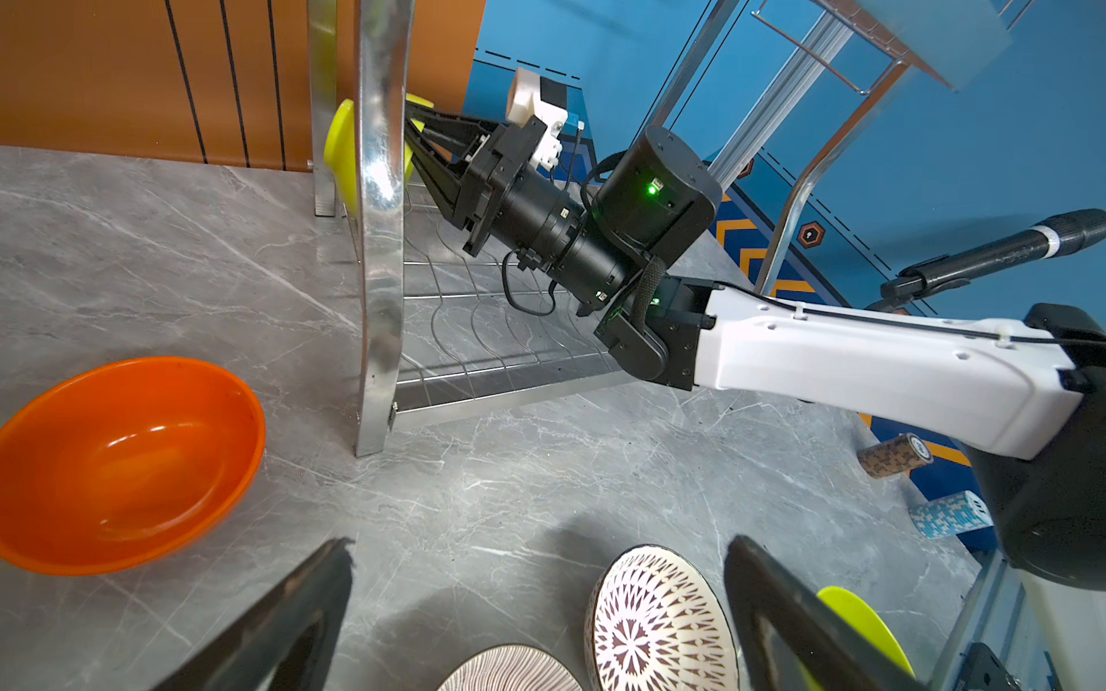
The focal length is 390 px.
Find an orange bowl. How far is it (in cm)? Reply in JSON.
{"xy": [132, 452], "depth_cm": 22.8}
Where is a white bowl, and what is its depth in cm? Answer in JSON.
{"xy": [658, 639], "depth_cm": 29.5}
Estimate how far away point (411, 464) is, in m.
0.31
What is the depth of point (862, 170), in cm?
64.6
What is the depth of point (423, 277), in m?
0.43
